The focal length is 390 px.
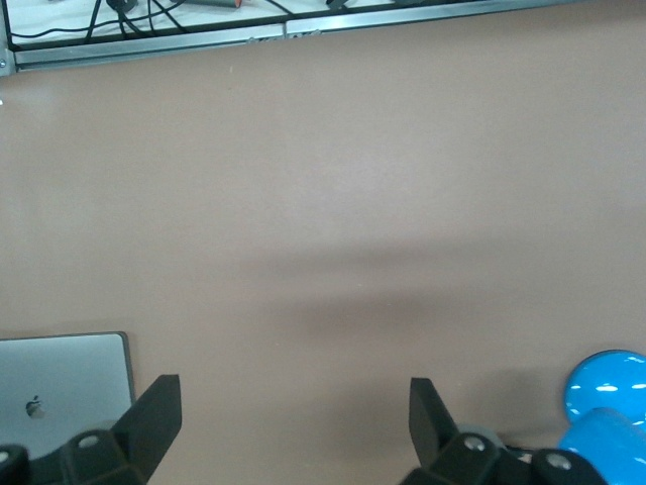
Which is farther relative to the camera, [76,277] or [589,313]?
[76,277]

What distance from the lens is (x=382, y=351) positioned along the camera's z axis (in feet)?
1.838

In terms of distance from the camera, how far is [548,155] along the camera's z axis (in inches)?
20.62

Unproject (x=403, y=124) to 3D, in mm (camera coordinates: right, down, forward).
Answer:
(106, -163, 533)

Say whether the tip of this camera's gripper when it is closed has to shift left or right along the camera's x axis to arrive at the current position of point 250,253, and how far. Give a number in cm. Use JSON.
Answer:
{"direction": "left", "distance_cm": 9.6}

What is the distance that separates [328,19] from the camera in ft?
1.742

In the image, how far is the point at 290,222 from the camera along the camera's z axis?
0.553m

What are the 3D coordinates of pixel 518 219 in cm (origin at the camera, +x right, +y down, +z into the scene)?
(26.4, -3.3, 53.3)

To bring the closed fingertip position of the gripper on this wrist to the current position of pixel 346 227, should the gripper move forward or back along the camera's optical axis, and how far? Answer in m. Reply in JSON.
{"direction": "forward", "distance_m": 0.385}

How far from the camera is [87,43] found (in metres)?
0.555

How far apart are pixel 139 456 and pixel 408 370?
1.613 ft

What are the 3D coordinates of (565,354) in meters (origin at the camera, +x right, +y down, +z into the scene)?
(0.338, 0.155, 0.545)

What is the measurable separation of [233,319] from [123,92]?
0.362 m

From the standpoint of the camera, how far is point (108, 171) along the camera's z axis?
0.564 meters

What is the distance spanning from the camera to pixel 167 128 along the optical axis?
0.553 m

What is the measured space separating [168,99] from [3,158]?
0.266 meters

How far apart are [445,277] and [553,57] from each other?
32.5cm

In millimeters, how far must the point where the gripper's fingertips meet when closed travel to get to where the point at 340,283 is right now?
393

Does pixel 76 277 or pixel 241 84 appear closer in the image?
pixel 241 84

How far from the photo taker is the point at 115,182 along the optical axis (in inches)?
22.22

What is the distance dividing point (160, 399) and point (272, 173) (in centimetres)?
44.5

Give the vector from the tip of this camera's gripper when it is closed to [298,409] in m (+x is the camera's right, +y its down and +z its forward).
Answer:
(-0.029, 0.185, 0.411)

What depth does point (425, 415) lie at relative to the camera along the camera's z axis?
124 mm

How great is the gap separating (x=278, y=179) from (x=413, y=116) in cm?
20.5
